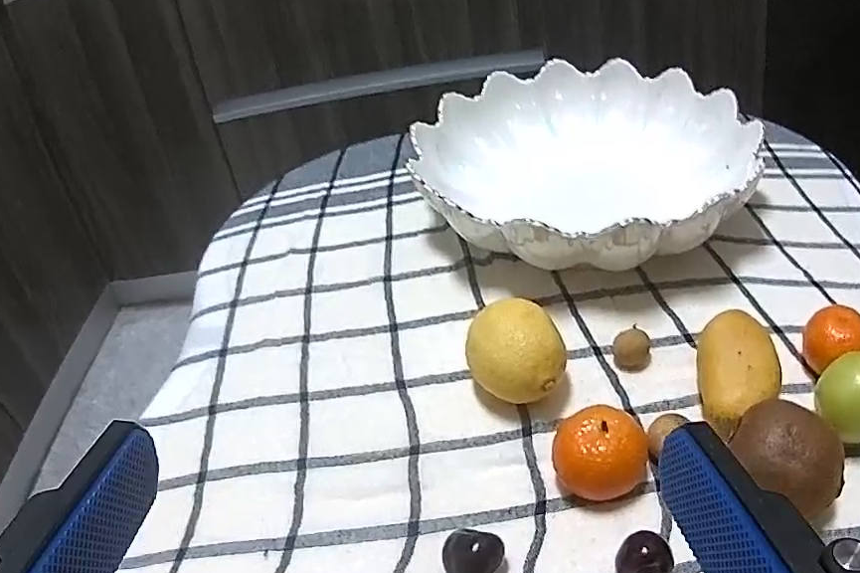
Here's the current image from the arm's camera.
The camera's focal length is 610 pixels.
Q: Pick the item nearer the photo's right edge: the brown kiwi at x=782, y=445 or the small dark fruit at x=644, y=561?
A: the brown kiwi
Q: Which side of the lemon at x=512, y=341 is the yellow fruit at x=739, y=364 not on, right or left?
A: left
Q: Would the white scalloped bowl at x=562, y=166 get closer to the centre if the camera's view shifted left?
A: no
Q: To drag the yellow fruit at x=739, y=364 toward the middle of the image, which side of it do you hold, right or left?
A: left
Q: If y counts upward from the bottom of the image, does max(y of the lemon at x=512, y=341, y of the small dark fruit at x=644, y=561) equal the y of the lemon at x=512, y=341?
A: yes
